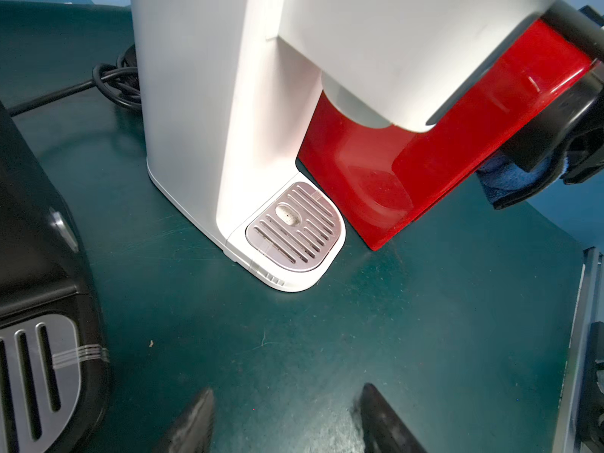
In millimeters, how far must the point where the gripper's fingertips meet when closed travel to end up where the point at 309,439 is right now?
117

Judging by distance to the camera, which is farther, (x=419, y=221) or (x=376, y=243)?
(x=419, y=221)

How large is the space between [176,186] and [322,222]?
0.434 feet

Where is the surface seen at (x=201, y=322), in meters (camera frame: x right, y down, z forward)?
(-0.075, 0.067, 0.182)

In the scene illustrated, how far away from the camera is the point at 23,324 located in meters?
0.13

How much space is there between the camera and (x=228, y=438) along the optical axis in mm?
156

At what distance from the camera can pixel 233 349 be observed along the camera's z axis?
0.18m

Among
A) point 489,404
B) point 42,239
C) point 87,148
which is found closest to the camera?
point 42,239

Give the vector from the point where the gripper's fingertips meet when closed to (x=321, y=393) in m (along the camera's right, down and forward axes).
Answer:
(0.019, 0.066, 0.096)

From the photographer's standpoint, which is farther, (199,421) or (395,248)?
(395,248)

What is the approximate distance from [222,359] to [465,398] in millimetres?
220

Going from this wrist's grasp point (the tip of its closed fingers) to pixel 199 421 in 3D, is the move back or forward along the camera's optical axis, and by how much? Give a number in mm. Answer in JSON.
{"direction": "back", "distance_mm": 24}

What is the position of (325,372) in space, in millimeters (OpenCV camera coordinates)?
(18, 108, 199)

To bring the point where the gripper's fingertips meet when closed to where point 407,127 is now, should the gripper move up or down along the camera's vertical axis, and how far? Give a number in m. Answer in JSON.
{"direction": "up", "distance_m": 0.095}

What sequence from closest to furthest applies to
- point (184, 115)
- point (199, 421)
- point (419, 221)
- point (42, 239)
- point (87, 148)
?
point (199, 421) < point (42, 239) < point (184, 115) < point (87, 148) < point (419, 221)

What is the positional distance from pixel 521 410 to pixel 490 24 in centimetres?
31.5

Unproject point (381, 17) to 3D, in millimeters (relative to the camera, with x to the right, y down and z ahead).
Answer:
(30, -74, 99)

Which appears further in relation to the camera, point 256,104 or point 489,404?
point 489,404

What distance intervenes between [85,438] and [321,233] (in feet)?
0.66

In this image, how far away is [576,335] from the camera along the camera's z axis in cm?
33.7

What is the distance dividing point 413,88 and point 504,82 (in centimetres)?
11.3

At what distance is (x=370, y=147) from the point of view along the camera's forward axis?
242 mm

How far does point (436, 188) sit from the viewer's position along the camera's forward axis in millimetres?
217

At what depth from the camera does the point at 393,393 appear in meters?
0.21

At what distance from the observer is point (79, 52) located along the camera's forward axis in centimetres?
25.9

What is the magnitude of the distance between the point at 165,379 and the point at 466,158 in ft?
0.84

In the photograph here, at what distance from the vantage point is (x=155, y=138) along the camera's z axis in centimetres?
18.4
